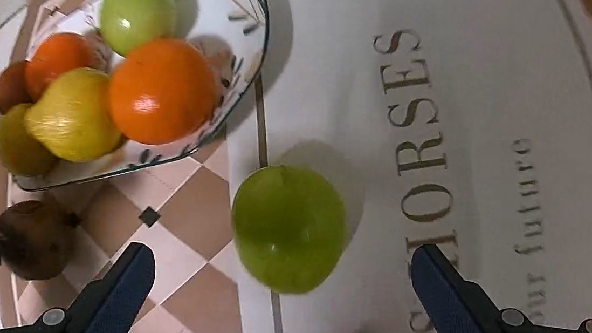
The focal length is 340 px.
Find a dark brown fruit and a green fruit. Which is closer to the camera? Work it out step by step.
Dark brown fruit: at (34, 233), depth ≈ 18.3 cm
Green fruit: at (288, 214), depth ≈ 14.0 cm
Compare the depths: 14.0 < 18.3
Answer: green fruit
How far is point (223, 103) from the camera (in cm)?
18.8
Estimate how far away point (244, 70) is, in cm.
18.7
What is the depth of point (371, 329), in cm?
16.2
